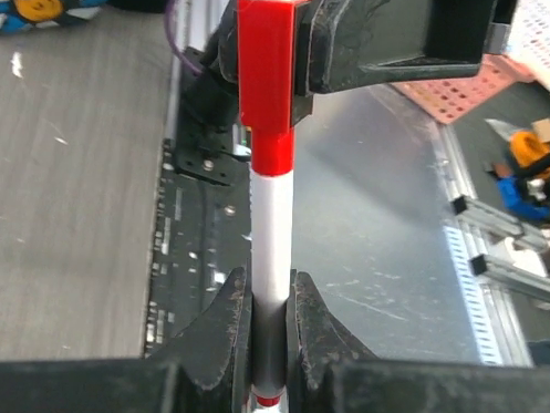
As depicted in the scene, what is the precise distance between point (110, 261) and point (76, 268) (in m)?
0.03

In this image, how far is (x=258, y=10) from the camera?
8.6 centimetres

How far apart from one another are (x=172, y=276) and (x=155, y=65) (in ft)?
0.89

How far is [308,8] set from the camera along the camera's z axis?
0.292 feet

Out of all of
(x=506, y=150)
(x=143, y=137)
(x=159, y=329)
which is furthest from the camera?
(x=506, y=150)

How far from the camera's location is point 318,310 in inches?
4.12

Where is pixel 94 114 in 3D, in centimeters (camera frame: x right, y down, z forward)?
(-18.0, -9.1, 47.9)

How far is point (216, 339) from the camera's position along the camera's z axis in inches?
3.48

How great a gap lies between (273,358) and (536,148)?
411.1 centimetres

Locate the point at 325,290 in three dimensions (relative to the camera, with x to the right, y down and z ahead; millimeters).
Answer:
(57, 94, 533)

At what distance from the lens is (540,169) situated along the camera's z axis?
3308 millimetres

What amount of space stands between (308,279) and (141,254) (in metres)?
0.33

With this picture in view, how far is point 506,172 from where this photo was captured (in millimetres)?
3336

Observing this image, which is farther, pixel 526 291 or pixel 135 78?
pixel 526 291

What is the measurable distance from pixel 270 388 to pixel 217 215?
389mm

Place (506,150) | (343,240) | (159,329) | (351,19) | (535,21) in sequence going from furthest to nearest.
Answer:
(506,150)
(535,21)
(343,240)
(159,329)
(351,19)

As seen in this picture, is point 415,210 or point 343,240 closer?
point 343,240

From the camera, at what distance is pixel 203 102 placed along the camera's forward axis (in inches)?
20.78

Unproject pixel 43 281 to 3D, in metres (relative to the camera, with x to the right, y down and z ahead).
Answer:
(-0.179, 0.058, 0.366)

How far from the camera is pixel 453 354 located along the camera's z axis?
605 millimetres

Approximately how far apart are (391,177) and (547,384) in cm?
73.4

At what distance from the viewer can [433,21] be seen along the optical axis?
133mm
